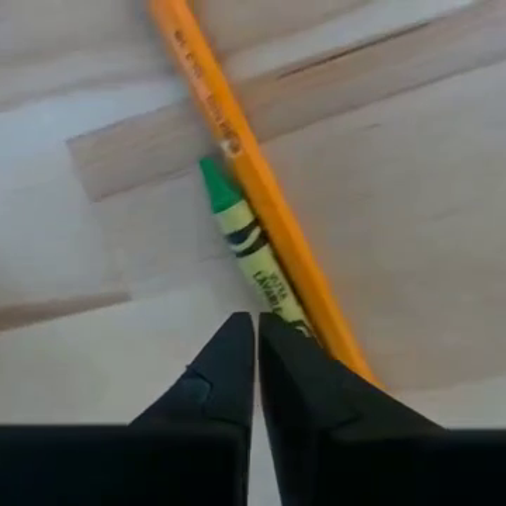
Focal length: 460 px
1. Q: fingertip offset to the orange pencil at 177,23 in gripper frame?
left 1.8 cm / up 6.8 cm / forward 0.4 cm
